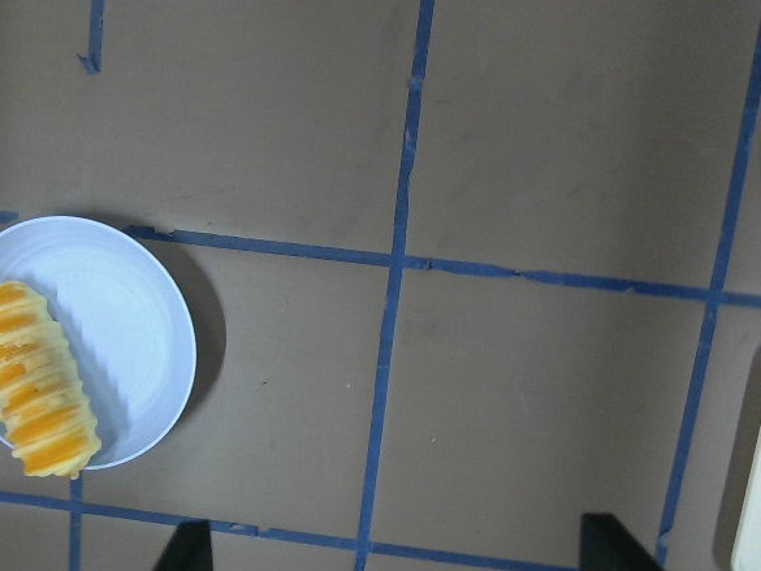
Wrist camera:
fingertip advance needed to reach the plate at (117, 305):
13.0 in.
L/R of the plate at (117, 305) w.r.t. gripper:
Left.
